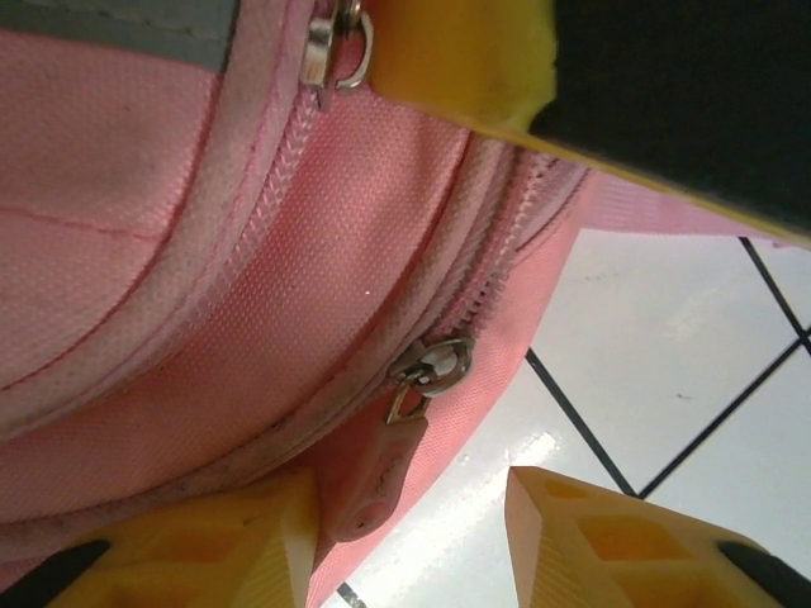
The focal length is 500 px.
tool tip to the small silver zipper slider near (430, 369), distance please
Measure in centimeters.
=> 3 cm
